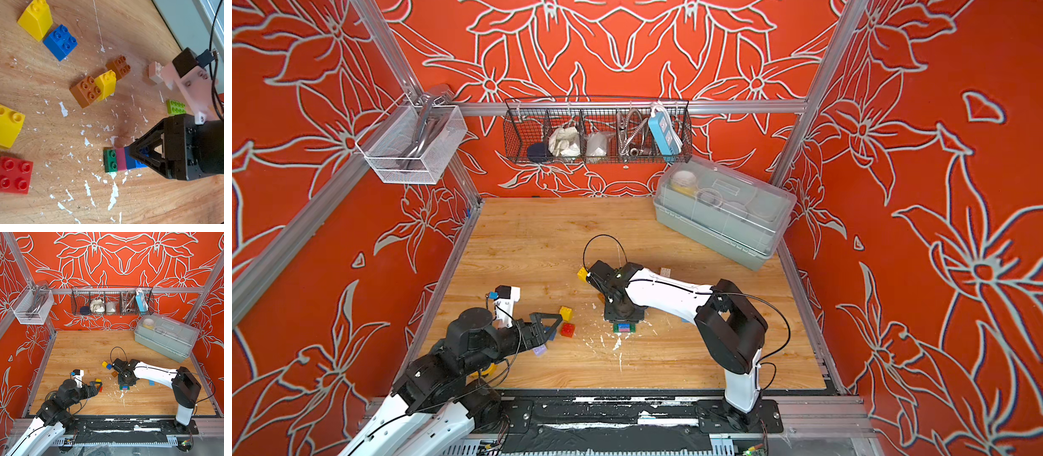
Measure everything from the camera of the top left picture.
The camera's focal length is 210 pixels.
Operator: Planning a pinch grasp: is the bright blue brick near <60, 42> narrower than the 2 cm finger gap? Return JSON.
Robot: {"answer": false}
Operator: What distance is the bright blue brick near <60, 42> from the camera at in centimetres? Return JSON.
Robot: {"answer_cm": 28.2}
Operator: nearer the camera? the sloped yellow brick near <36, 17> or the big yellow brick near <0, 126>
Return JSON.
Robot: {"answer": "big yellow brick"}
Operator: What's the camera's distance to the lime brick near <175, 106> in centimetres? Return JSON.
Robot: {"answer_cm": 48.8}
